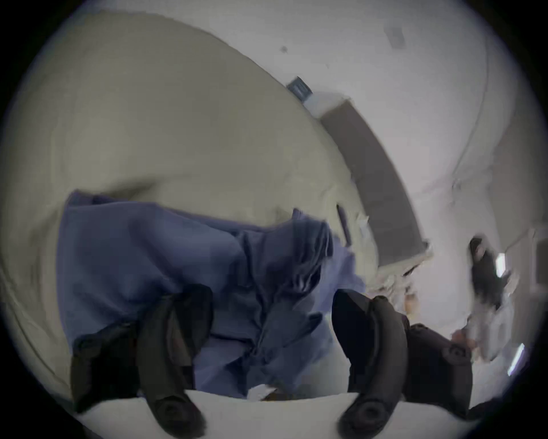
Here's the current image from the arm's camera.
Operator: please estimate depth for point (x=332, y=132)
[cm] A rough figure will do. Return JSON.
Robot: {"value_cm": 99}
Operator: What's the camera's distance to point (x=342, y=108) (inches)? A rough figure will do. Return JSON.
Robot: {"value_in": 38}
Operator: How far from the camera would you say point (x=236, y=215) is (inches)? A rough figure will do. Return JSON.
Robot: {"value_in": 7}
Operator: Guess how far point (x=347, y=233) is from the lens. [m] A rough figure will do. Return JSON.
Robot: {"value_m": 0.54}
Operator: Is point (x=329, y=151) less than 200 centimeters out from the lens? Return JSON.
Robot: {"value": true}
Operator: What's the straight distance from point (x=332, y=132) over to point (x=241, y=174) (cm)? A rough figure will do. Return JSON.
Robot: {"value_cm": 105}
